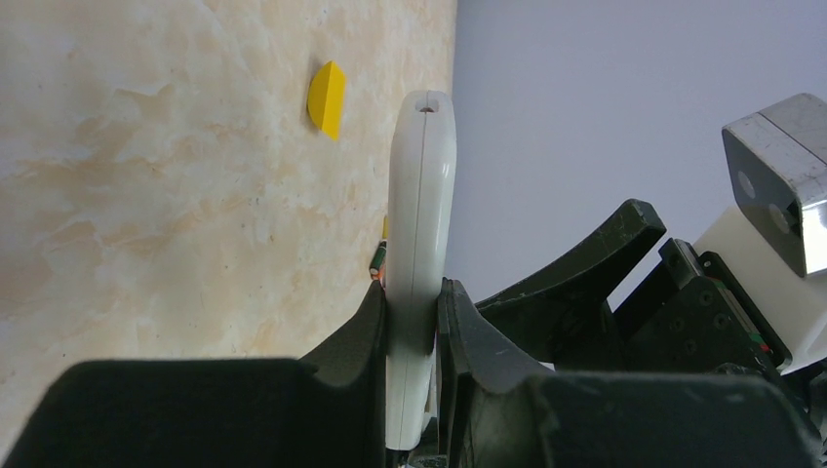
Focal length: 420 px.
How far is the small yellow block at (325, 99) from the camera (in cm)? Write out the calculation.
Actual size ≈ 5.1 cm
Edges: (322, 130), (329, 61)
Apparent size = √((329 - 322)² + (130 - 61)²) = 69 px
Distance from the camera = focal length · actual size / apparent size = 420 · 5.1 / 69 = 31.0 cm
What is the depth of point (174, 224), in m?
0.196
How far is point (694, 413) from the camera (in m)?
0.033
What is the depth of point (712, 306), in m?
0.147
